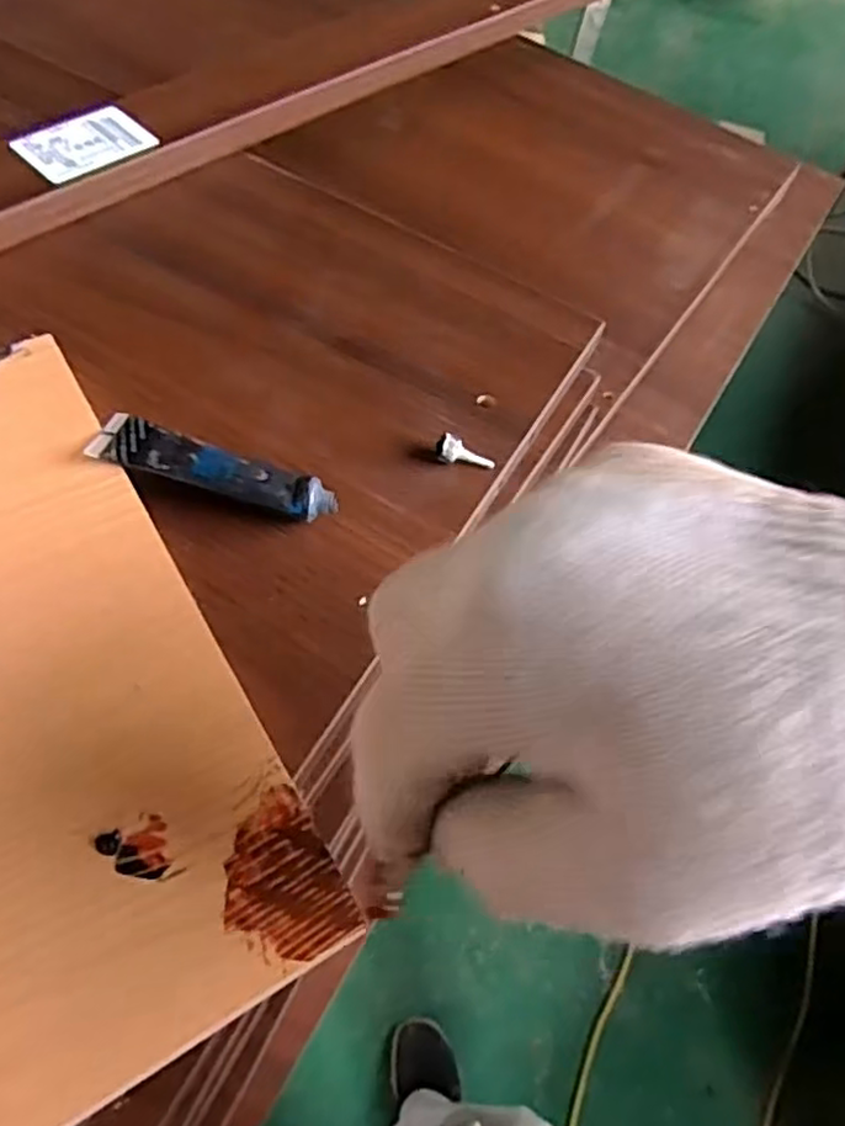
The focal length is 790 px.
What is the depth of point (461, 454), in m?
0.329
